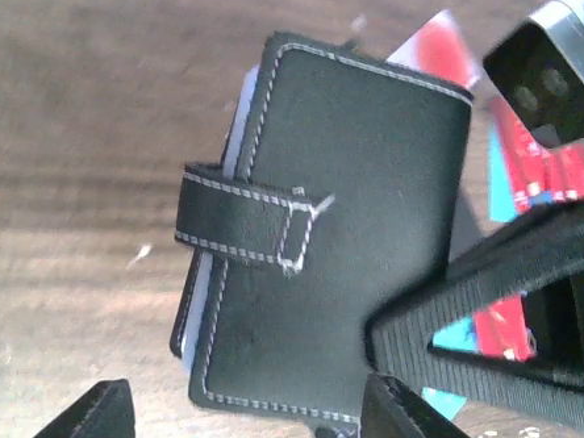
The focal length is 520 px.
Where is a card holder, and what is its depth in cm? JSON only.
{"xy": [329, 222], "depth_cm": 14.3}
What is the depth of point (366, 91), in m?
0.141
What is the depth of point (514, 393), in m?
0.136
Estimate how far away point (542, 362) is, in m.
0.161
